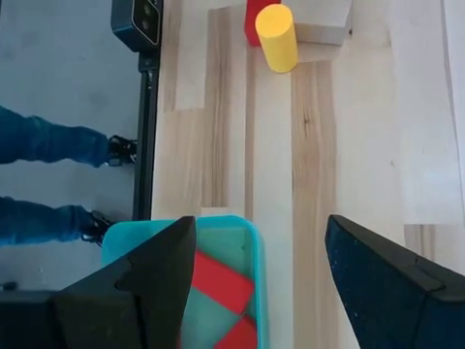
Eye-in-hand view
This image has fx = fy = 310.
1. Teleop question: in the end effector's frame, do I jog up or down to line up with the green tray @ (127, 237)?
Down
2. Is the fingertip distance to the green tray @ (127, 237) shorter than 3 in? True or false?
False
